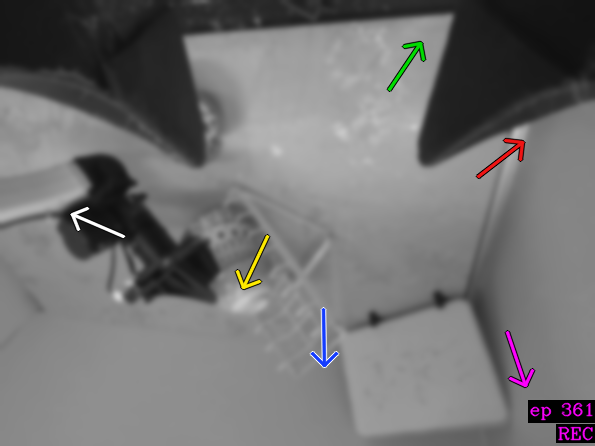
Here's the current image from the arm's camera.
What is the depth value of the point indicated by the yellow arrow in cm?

Around 54.3 centimeters.

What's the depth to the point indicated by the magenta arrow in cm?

Around 52.6 centimeters.

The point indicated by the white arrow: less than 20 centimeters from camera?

No.

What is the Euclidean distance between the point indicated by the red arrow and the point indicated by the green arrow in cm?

Around 22.7 centimeters.

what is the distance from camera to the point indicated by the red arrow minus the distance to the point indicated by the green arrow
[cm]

Around 7.8 centimeters.

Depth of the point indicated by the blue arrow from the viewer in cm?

Around 85.8 centimeters.

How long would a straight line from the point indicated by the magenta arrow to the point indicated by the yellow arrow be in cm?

Around 44.0 centimeters.

